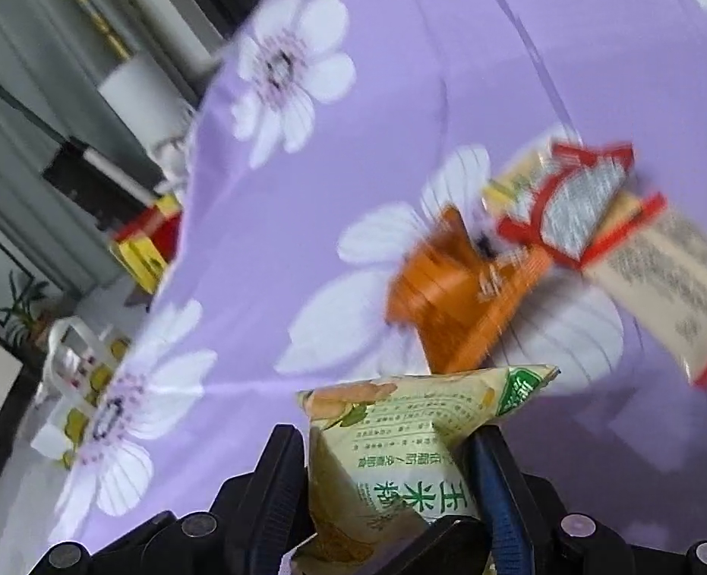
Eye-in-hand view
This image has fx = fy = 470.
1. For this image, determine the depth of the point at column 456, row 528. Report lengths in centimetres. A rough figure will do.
About 8 centimetres.
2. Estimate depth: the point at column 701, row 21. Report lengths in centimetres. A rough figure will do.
About 30 centimetres.
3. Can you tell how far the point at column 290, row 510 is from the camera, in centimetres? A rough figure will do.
About 10 centimetres.
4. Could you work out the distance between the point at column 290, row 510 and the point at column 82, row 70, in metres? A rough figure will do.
About 1.45 metres.
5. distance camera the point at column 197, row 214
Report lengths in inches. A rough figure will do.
About 23 inches.
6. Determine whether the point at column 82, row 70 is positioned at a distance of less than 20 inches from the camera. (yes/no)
No.
